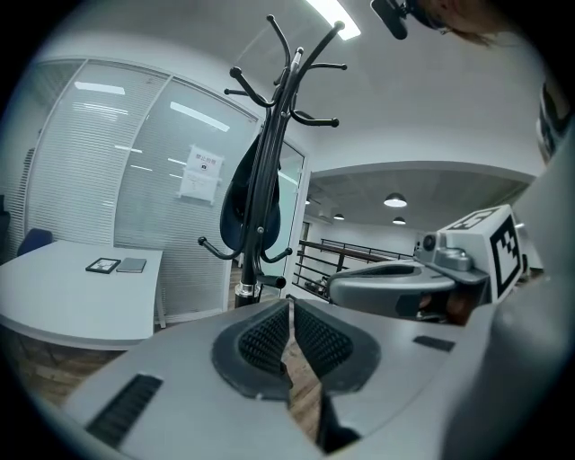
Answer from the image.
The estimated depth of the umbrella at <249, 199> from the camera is 25 cm.
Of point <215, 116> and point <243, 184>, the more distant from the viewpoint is point <215, 116>.
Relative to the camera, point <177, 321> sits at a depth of 99 cm.
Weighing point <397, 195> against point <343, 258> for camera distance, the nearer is point <343, 258>.
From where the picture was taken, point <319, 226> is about 527 cm away.
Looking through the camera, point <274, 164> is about 25 cm away.
